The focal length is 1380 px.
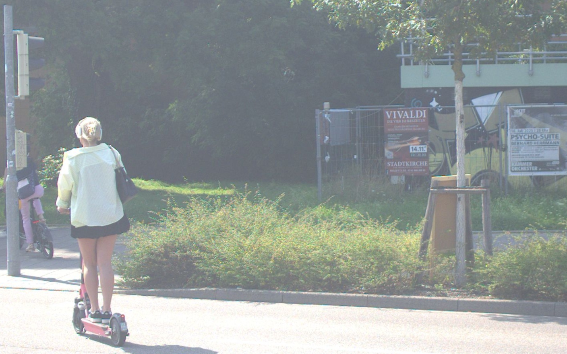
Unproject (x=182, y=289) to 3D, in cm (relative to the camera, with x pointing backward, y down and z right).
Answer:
(-1609, 130, -118)

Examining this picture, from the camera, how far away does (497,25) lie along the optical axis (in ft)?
47.5

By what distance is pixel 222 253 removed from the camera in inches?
619

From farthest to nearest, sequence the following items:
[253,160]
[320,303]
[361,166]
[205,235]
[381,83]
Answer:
1. [253,160]
2. [381,83]
3. [361,166]
4. [205,235]
5. [320,303]

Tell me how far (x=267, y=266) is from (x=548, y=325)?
3.48 meters

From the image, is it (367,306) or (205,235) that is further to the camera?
(205,235)

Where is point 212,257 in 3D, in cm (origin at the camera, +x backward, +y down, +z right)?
(-1566, 91, -81)

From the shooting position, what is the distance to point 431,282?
1506 cm

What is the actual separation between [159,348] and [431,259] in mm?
4265

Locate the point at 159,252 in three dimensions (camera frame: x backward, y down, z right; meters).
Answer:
(-15.96, 0.87, -1.43)

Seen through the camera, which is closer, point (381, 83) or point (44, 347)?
point (44, 347)

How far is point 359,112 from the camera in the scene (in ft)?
91.7

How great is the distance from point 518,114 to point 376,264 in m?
9.53

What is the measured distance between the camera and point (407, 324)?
13242mm

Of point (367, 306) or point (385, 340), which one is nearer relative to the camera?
point (385, 340)

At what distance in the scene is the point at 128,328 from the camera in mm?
11508

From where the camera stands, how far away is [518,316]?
45.4 feet

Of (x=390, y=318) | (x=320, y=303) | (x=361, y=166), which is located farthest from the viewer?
(x=361, y=166)

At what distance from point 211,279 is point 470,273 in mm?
2986

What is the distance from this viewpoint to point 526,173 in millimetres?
23825

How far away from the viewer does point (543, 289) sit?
46.1ft

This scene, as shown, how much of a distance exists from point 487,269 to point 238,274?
9.05ft

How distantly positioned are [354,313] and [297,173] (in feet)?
64.8
